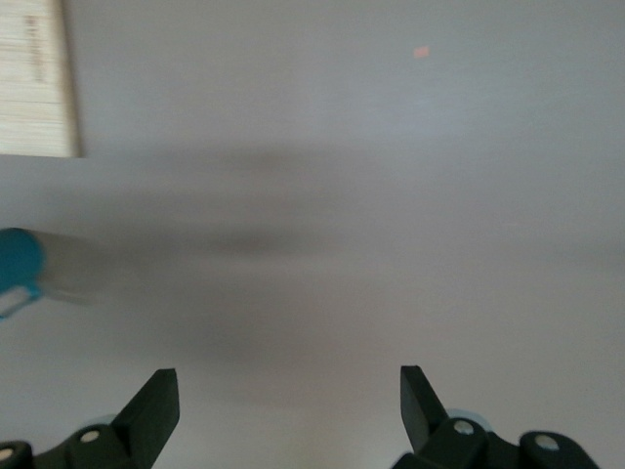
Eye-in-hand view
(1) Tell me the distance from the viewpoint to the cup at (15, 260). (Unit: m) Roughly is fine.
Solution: Depth: 0.47 m.
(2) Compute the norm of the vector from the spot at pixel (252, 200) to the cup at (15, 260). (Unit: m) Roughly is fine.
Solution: Close to 0.30 m.
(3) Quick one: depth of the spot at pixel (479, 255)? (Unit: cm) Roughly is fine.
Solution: About 47 cm.
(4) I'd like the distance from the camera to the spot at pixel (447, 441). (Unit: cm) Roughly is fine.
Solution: About 10 cm.
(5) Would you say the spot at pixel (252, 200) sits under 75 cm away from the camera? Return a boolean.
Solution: True
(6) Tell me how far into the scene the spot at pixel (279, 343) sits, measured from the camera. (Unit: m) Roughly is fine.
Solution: The camera is 0.52 m from the spot at pixel (279, 343).
